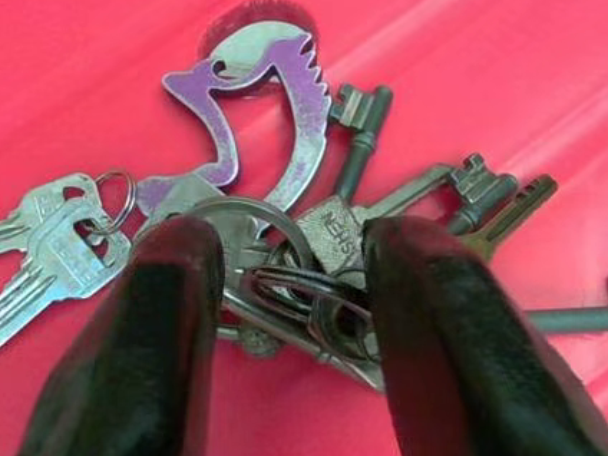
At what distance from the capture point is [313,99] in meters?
0.146

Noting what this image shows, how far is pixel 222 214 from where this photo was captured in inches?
5.35

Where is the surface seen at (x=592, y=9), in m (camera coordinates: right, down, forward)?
(0.075, -0.057, 0.153)

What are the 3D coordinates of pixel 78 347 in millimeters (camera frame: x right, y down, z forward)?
(-27, 14, 67)

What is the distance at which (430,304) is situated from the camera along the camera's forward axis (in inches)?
2.77

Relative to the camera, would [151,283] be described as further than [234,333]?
No

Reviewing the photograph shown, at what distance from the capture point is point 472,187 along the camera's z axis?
136 millimetres

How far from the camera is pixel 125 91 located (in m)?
0.154

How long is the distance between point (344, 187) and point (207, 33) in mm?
60

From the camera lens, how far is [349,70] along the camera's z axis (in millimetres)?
153

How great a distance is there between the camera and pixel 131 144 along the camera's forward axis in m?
0.150

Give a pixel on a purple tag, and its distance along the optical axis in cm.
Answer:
(247, 131), 14.9 cm

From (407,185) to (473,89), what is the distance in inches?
1.32

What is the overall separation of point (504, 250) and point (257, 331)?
0.061 meters

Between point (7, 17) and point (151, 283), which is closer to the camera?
point (151, 283)

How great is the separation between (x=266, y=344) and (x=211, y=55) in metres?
0.079

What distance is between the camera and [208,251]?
0.309 ft

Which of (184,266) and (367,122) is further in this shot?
(367,122)
